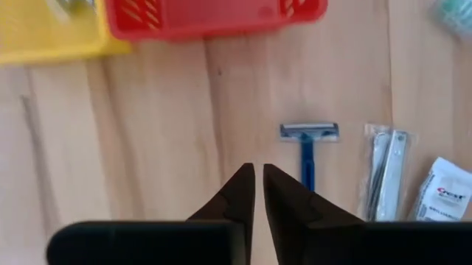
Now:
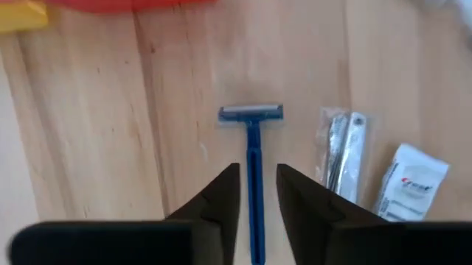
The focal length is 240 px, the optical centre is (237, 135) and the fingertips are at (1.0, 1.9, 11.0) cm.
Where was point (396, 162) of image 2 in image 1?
[432, 173]
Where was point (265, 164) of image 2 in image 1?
[317, 174]
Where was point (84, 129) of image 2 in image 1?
[156, 141]
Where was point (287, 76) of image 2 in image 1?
[338, 97]
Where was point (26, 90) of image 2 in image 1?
[106, 105]
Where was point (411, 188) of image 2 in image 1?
[446, 196]
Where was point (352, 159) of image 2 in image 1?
[393, 170]
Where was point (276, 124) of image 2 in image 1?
[330, 140]
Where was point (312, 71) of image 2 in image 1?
[360, 93]
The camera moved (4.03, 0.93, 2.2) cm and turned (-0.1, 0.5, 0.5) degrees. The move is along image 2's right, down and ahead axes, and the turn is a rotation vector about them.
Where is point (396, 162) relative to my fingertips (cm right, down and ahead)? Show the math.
Match in image 1: (432, 173)
Lens distortion: small
With the camera's turn undone = (432, 173) rotated by (0.1, -0.5, -0.5) degrees = (429, 171)
Disparity in x = 429 - 396 = 33 px
Pixels from centre = 429 - 237 = 192 px
Depth = (focal length · move right - pixels from centre · move ahead) / disparity = (240 · 4.03 - 192 · 2.2) / 33 = (967.2 - 422.4) / 33 = 544.8 / 33 = 16.5 cm
Right of the camera = (x - centre x) · depth / focal length = (396 - 237) · 16.5 / 240 = 10.9 cm
Down from the camera = (y - centre y) · depth / focal length = (162 - 135) · 16.5 / 240 = 1.9 cm
Offset = (right, down, depth) - fingertips = (10.9, 1.9, 16.5) - (1.0, 1.9, 11.0) = (9.9, 0.0, 5.5) cm
Between the fingers? no
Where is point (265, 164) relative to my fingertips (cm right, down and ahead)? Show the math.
Match in image 1: (317, 174)
Lens distortion: small
With the camera's turn undone = (317, 174) rotated by (0.1, -0.5, -0.5) degrees = (315, 173)
Disparity in x = 315 - 265 = 50 px
Pixels from centre = 315 - 237 = 78 px
Depth = (focal length · move right - pixels from centre · move ahead) / disparity = (240 · 4.03 - 78 · 2.2) / 50 = (967.2 - 171.6) / 50 = 795.6 / 50 = 15.9 cm
Right of the camera = (x - centre x) · depth / focal length = (265 - 237) · 15.9 / 240 = 1.9 cm
Down from the camera = (y - centre y) · depth / focal length = (164 - 135) · 15.9 / 240 = 1.9 cm
Offset = (right, down, depth) - fingertips = (1.9, 1.9, 15.9) - (1.0, 1.9, 11.0) = (0.9, 0.0, 4.9) cm
Between the fingers? no
